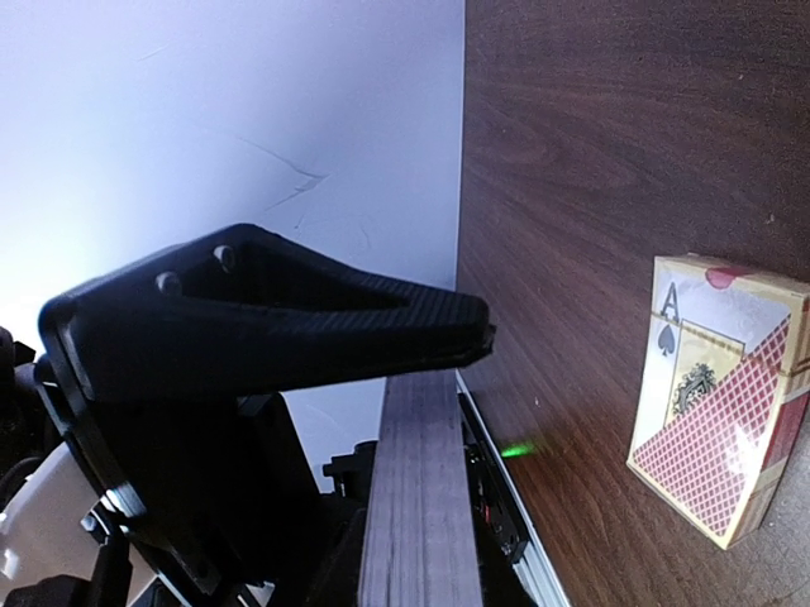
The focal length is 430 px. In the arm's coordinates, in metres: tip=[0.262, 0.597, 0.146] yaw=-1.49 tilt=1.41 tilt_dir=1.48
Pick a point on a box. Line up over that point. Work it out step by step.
Box: pixel (727, 367)
Where the gripper would land: (418, 530)
Error right in the image ≈ -0.009 m (as if seen from straight overhead; perspective puts the point's pixel right of the landing spot)
Error up in the image ≈ 0.026 m
Image right, in the arm's axes = (cos(yaw), sin(yaw)) = (cos(-1.49), sin(-1.49)) = (0.081, -0.997)
Image up, in the arm's axes = (-sin(yaw), cos(yaw)) = (0.997, 0.081)
Move = error right * image right + error up * image up = -0.009 * (0.081, -0.997) + 0.026 * (0.997, 0.081) = (0.025, 0.011) m
Goal = tip + move = (0.262, 0.597) + (0.025, 0.011) = (0.287, 0.608) m
Distance to move = sqrt(0.025^2 + 0.011^2) = 0.027 m
Lined up to begin with (within 0.02 m)? 0.027 >= 0.02, so no
